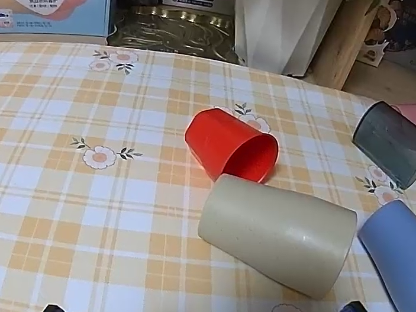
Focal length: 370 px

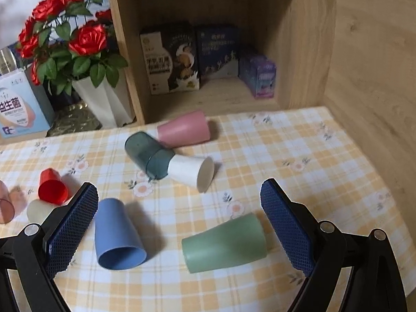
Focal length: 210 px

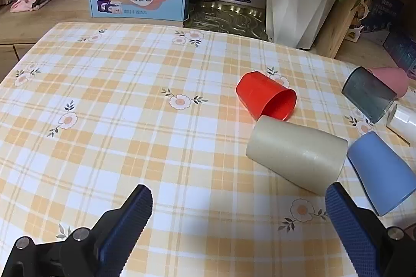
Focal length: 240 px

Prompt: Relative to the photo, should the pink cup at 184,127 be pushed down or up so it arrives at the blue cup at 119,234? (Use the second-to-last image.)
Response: down

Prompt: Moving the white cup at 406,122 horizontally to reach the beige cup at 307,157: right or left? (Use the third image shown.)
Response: left

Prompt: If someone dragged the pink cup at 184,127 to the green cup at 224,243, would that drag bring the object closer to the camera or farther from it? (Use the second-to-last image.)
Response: closer

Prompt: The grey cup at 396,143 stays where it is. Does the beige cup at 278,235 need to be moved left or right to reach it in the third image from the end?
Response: right

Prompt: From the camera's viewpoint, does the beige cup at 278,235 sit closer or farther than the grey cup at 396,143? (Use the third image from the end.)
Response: closer

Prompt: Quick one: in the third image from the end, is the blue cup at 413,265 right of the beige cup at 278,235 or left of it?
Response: right

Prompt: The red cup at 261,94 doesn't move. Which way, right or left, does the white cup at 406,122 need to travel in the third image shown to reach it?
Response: left

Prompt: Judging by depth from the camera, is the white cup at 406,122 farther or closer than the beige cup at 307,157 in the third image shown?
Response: farther

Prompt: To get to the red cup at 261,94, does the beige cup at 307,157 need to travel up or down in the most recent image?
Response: up

